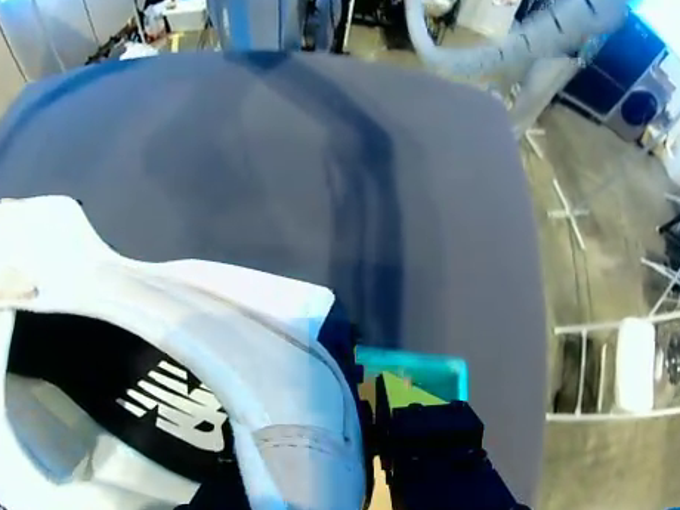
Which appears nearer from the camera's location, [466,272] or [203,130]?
[466,272]

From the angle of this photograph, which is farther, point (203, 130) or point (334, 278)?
point (203, 130)

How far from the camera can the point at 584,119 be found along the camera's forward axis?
2046 mm

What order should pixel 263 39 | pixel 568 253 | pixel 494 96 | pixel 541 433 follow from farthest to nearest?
pixel 568 253 > pixel 263 39 > pixel 494 96 > pixel 541 433

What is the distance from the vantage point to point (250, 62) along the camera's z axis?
0.60 meters

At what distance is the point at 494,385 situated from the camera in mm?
383

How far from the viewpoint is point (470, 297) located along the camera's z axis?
0.43 metres

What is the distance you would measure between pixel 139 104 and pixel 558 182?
2162mm

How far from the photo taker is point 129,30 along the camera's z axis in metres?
1.80

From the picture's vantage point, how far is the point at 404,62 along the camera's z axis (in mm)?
1883

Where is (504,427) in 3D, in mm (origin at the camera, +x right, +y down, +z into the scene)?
(236, 252, 357)

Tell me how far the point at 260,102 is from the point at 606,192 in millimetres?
2447

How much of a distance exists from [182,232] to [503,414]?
54.5 cm

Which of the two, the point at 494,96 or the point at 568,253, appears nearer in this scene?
the point at 494,96

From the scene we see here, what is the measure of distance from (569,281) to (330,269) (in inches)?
61.56

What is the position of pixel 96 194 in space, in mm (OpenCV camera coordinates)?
(-449, -110, 439)

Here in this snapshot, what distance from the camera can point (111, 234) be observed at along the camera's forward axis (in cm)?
41.5

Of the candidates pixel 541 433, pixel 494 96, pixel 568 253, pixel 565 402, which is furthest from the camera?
pixel 568 253

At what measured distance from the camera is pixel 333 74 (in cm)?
59.9

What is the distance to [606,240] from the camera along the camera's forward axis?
150.8 cm

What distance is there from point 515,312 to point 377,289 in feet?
0.74

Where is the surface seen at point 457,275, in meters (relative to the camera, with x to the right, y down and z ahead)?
(0.176, 0.031, 0.446)

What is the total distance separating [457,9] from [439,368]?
7.311ft
